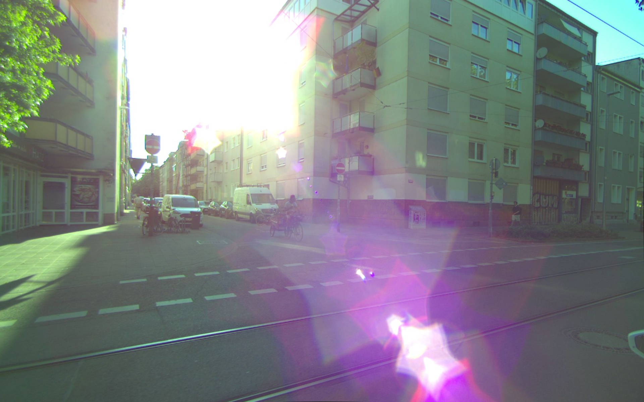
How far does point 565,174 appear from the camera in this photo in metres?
28.3

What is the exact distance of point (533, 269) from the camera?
793 cm

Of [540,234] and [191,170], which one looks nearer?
[540,234]

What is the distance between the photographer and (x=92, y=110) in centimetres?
1797

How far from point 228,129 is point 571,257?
131 feet

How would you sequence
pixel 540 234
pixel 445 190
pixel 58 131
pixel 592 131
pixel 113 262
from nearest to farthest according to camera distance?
pixel 113 262
pixel 58 131
pixel 540 234
pixel 445 190
pixel 592 131

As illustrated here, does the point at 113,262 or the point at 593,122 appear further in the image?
the point at 593,122

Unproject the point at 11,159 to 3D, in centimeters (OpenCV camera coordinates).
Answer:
(-1089, -147, 1151)

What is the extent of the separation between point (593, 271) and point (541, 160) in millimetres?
25391

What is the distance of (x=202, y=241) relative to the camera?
11853 millimetres

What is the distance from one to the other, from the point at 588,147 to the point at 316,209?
89.5 ft

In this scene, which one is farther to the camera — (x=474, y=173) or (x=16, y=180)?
(x=474, y=173)

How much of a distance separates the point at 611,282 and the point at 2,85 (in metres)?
12.6

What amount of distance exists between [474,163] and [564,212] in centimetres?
1317

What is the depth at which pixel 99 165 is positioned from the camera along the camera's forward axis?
18.2 m

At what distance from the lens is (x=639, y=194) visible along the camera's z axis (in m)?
39.0

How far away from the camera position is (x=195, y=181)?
5797cm

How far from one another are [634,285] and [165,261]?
402 inches

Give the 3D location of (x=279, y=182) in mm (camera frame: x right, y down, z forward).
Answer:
(-3813, -1731, 28317)

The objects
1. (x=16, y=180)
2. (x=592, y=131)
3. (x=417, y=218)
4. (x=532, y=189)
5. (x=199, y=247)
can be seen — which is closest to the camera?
(x=199, y=247)

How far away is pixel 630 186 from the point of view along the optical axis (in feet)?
119

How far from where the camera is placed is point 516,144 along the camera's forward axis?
25.5 metres

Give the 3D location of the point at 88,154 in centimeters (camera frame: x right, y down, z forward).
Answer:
(-1276, -256, 1782)
